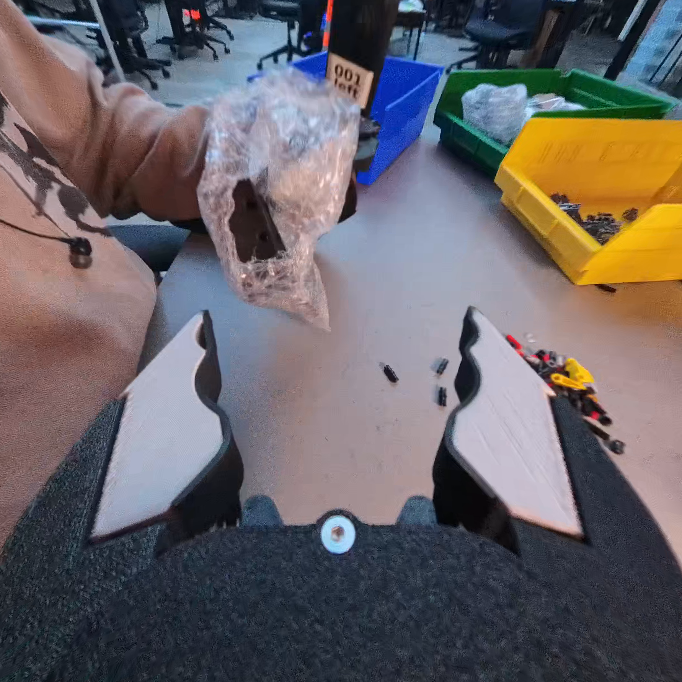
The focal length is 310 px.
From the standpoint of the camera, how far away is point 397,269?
1.133 feet

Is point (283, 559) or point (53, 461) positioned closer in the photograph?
point (283, 559)

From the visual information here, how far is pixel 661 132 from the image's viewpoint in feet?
1.347

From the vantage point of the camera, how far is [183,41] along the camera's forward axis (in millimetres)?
3685

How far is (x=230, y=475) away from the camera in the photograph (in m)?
0.071

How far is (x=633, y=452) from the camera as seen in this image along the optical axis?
229 mm

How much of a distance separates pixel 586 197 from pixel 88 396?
652 millimetres

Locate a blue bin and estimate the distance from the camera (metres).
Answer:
(403, 102), 0.413 metres

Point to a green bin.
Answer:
(531, 98)

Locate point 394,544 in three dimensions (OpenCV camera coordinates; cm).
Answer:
(0.9, 3.3, 5.1)

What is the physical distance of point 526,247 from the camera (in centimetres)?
38.4

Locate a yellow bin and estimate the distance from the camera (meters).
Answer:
[610, 206], 0.458 meters

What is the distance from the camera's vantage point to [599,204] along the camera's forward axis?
0.459 metres

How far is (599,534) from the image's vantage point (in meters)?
0.056

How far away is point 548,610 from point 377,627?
0.024 m

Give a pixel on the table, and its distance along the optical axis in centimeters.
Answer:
[372, 245], 36.8 centimeters

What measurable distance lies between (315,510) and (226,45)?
5683mm

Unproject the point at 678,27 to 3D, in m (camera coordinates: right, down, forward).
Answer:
(4.101, -3.826, 3.643)

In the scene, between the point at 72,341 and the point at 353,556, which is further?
the point at 72,341

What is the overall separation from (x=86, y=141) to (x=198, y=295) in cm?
17.8

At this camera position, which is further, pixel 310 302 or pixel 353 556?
pixel 310 302
